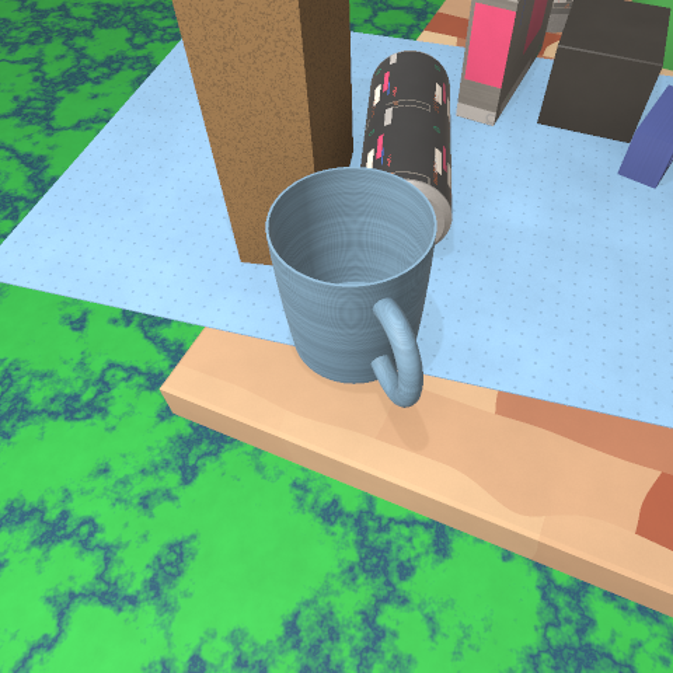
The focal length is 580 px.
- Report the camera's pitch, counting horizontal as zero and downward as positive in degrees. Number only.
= 54
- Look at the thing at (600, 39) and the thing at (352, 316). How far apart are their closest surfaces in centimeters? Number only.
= 19
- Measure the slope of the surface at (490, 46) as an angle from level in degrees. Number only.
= 90
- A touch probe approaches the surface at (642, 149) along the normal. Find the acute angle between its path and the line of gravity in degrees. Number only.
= 90
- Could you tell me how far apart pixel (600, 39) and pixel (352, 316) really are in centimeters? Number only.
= 27
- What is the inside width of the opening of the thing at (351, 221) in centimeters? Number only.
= 7
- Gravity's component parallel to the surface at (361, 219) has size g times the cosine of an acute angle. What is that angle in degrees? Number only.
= 2
